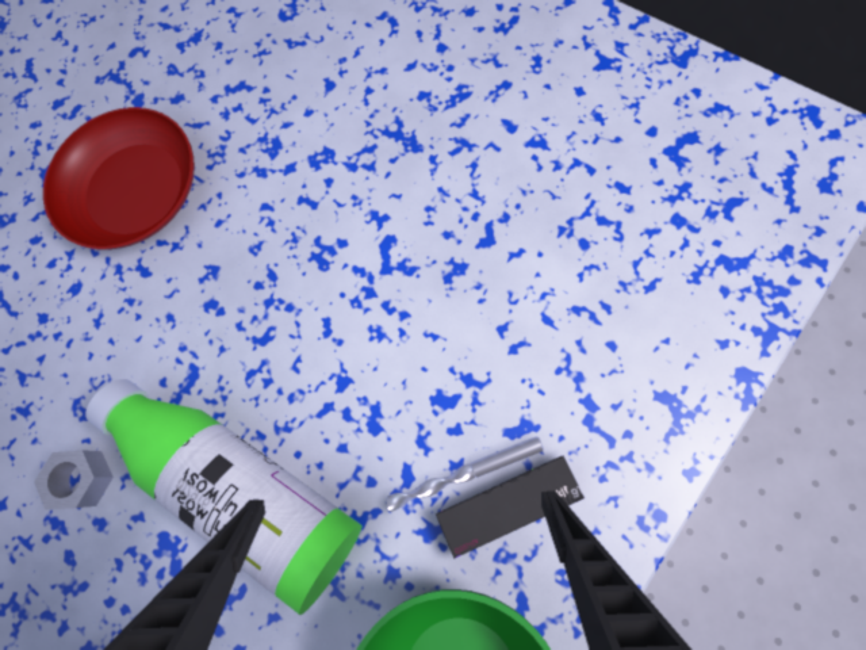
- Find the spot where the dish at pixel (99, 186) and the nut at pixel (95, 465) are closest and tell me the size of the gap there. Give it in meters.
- 0.126m.
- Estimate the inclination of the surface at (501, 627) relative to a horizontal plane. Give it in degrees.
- 57 degrees.
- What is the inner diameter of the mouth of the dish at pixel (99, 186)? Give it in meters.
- 0.102m.
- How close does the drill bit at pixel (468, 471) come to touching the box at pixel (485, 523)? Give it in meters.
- 0.006m.
